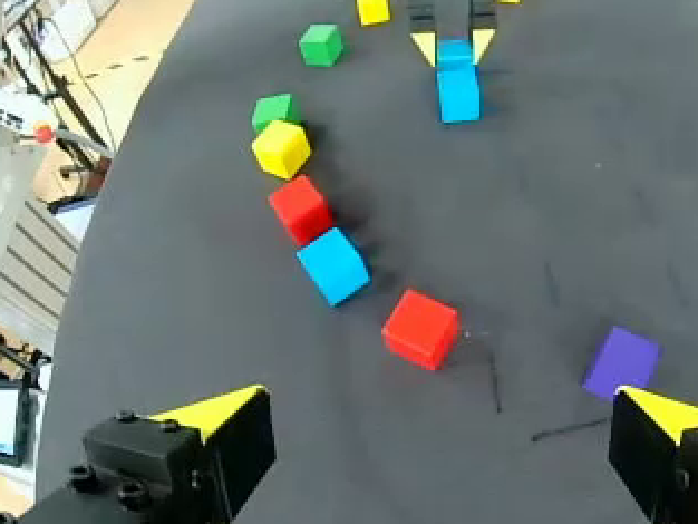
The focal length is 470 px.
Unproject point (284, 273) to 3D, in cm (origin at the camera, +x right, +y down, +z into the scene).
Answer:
(-4.4, 0.8, 32.1)

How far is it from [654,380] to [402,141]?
251 mm

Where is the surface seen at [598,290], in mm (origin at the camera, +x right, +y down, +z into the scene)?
(152, 20, 260)

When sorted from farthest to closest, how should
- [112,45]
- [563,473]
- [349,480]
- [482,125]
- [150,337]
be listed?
[112,45] > [482,125] > [150,337] > [349,480] > [563,473]

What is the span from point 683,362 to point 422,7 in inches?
12.74

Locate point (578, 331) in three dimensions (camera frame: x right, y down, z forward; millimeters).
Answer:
(133, 43, 252)

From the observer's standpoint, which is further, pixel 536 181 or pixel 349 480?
pixel 536 181

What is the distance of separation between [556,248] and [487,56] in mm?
213

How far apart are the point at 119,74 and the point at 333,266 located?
2.39m

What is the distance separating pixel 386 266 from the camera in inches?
12.03

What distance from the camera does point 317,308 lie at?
0.990 ft

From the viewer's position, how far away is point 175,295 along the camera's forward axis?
1.096 ft

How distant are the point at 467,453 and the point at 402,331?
76 millimetres

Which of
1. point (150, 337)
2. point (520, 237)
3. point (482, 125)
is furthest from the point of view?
point (482, 125)

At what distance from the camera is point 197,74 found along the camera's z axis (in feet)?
1.58

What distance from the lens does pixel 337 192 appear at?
34.6 centimetres

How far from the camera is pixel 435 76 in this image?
0.39m

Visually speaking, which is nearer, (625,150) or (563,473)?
(563,473)

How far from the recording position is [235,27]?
51.9 centimetres

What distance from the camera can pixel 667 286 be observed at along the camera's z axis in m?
0.25

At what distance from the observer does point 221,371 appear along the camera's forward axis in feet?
0.97

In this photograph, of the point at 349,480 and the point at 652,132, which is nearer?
the point at 349,480

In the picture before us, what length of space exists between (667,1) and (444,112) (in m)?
0.35
